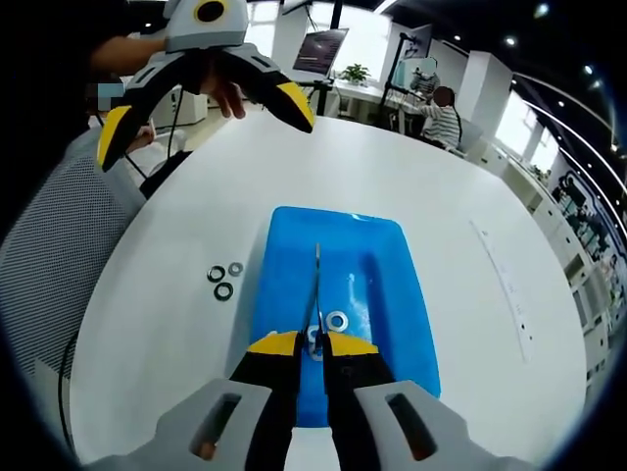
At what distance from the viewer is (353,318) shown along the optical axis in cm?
17.4

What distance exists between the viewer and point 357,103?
245.0 cm

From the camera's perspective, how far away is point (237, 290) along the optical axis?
0.582ft

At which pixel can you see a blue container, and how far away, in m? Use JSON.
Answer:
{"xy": [392, 294], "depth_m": 0.175}

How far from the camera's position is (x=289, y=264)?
205mm

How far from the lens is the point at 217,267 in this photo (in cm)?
18.9

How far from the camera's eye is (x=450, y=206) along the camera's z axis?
1.140ft

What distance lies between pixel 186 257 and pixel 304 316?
0.448ft

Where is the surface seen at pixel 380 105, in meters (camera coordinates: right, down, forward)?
(0.588, -1.208, 1.511)

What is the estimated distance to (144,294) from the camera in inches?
5.88

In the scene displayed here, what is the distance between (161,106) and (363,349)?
405.2 centimetres

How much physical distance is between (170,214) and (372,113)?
2.81m

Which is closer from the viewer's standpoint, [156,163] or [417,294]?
[417,294]

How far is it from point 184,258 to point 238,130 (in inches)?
15.05

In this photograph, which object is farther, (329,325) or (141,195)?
(141,195)

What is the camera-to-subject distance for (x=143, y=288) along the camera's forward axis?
0.15 metres

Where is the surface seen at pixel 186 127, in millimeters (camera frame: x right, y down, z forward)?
(-1980, -1740, 2390)
